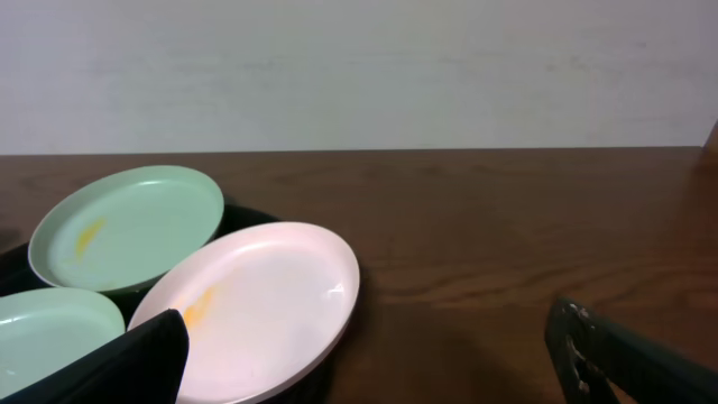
How far from the camera would you say the spot at pixel (439, 106) is? [inches] -> 22.5 inches.
Compute the depth of the spot at pixel (47, 43) in camera coordinates. [inches] -> 21.2 inches.
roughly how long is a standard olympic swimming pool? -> 50 metres
whats closer to the camera the spot at pixel (406, 146) or the spot at pixel (411, 178) -> The spot at pixel (411, 178).
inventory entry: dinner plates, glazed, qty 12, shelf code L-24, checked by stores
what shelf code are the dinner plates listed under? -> L-24
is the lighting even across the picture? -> no, the wall is bright while the lower part of the scene is quite dark.
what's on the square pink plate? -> it's round, not square, with a yellow smear
How much distance separates the camera from the white plate near (264, 303)? [inches] -> 12.0 inches.
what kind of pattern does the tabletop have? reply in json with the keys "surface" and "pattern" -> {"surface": "tabletop", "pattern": "wood grain"}
